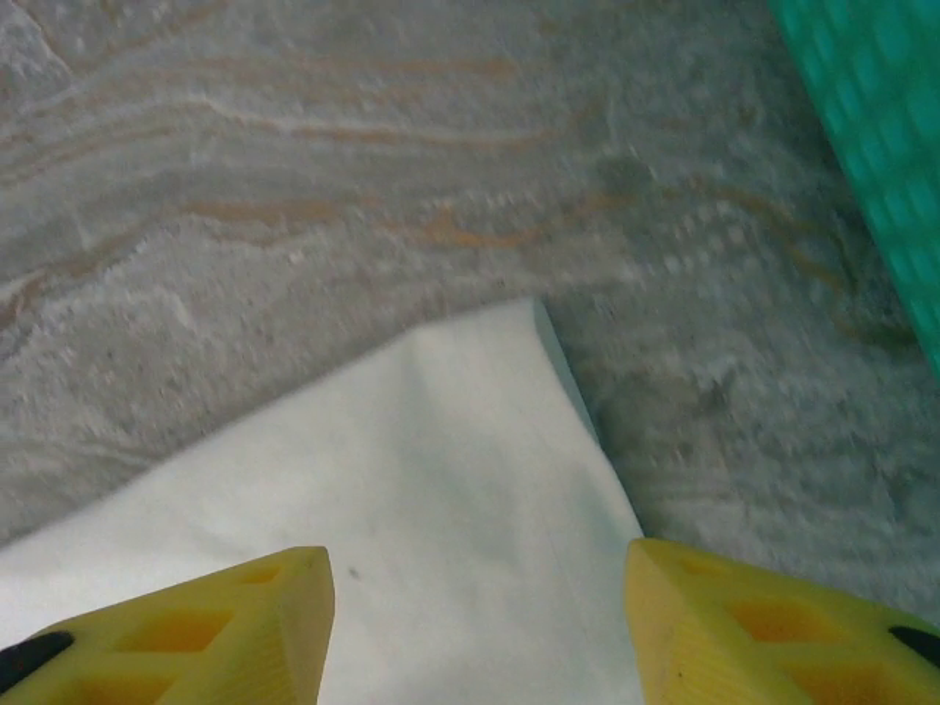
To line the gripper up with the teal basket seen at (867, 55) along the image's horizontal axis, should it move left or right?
Right.
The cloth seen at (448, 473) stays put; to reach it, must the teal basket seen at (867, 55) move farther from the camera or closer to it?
Farther.
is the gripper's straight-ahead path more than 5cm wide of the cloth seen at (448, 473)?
No.
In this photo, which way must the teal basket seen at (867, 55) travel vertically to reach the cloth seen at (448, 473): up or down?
Down.
